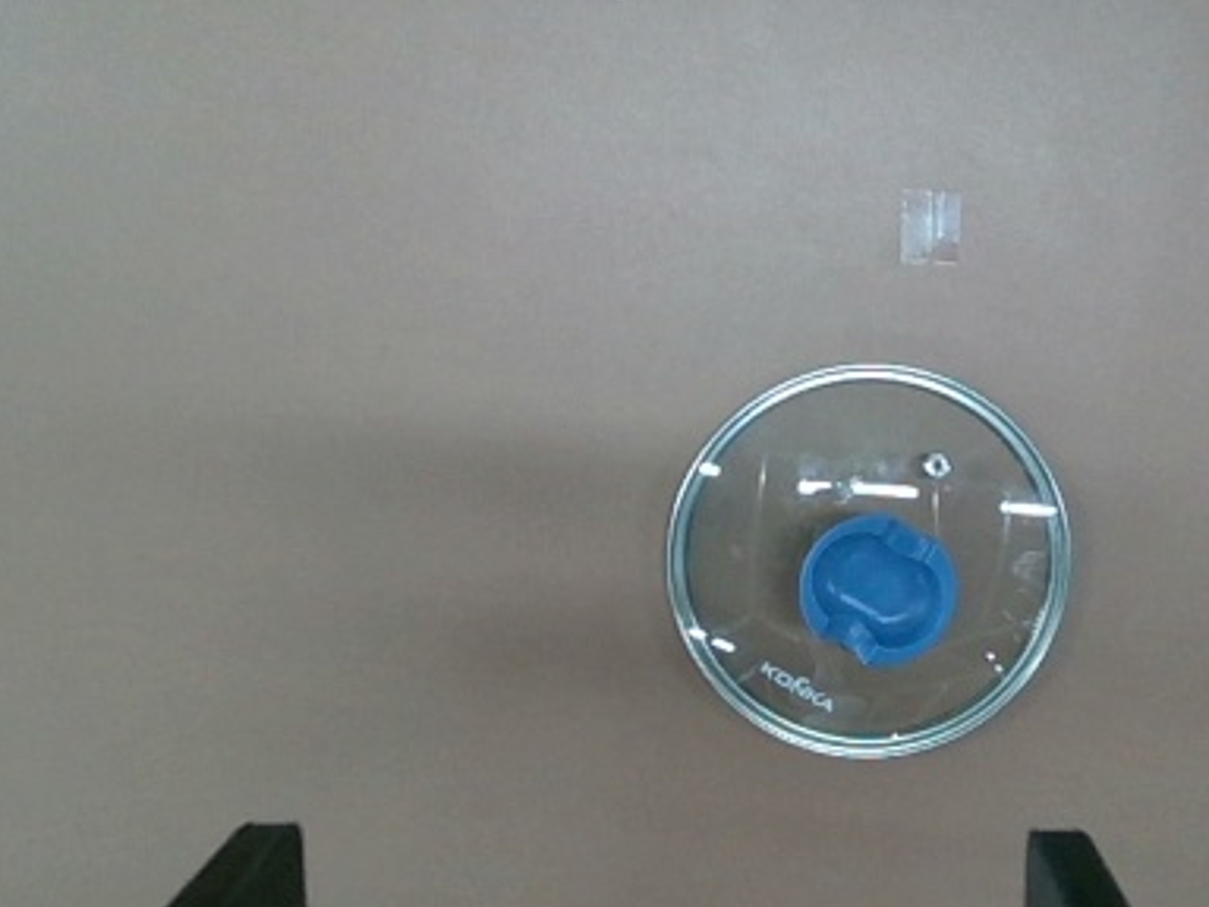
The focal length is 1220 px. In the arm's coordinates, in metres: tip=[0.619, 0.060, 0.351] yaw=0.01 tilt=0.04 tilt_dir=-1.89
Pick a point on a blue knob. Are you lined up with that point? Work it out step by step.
Blue knob: at (879, 584)
Spot straight below the gripper: (734, 431)
Error right in the image ~ 0.056 m
Error up in the image ~ -0.052 m
Image right, in the arm's axes = (cos(yaw), sin(yaw)) = (cos(0.01), sin(0.01)) = (1.000, 0.010)
Image up, in the arm's axes = (-sin(yaw), cos(yaw)) = (-0.010, 1.000)
Move = error right * image right + error up * image up = 0.056 * (1.000, 0.010) + (-0.052) * (-0.010, 1.000) = (0.057, -0.051) m
Target = tip + move = (0.619, 0.060) + (0.057, -0.051) = (0.676, 0.009) m
Length of the move = sqrt(0.057**2 + (-0.051)**2) = 0.076 m
Lined up (within 0.02 m)? 0.076 >= 0.02, so no
